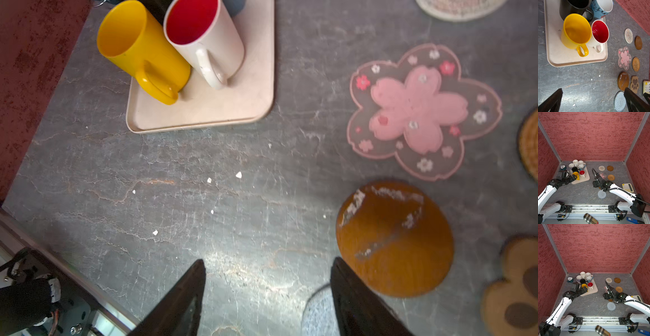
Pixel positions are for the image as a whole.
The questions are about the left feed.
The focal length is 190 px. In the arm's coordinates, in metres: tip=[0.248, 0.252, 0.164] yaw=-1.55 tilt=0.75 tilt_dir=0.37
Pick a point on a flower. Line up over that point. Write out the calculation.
Flower: at (419, 110)
Going straight down, the gripper lands at: (299, 235)
Gap right in the picture ≈ 0.146 m
Gap up in the picture ≈ 0.135 m
Picture right, in the arm's axes = (cos(yaw), sin(yaw)) = (cos(-1.55), sin(-1.55)) = (0.021, -1.000)
Picture up, in the arm's axes = (-sin(yaw), cos(yaw)) = (1.000, 0.021)
Move = gap right * picture right + gap up * picture up = 0.146 * (0.021, -1.000) + 0.135 * (1.000, 0.021) = (0.138, -0.143) m
New position = tip + move = (0.248, 0.252) + (0.138, -0.143) = (0.386, 0.109) m
Length of the move = sqrt(0.138^2 + (-0.143)^2) = 0.199 m
Lined up before the move (within 0.02 m)? 0.199 >= 0.02, so no
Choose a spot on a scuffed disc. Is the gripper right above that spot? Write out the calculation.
Scuffed disc: at (395, 238)
Going straight down, the gripper lands at: (299, 235)
Gap right in the picture ≈ 0.100 m
Gap up in the picture ≈ 0.001 m
Picture right, in the arm's axes = (cos(yaw), sin(yaw)) = (cos(-1.55), sin(-1.55)) = (0.021, -1.000)
Picture up, in the arm's axes = (-sin(yaw), cos(yaw)) = (1.000, 0.021)
Move = gap right * picture right + gap up * picture up = 0.100 * (0.021, -1.000) + 0.001 * (1.000, 0.021) = (0.003, -0.100) m
New position = tip + move = (0.248, 0.252) + (0.003, -0.100) = (0.251, 0.152) m
Length of the move = sqrt(0.003^2 + (-0.100)^2) = 0.100 m
Lined up (within 0.02 m)? 0.100 >= 0.02, so no
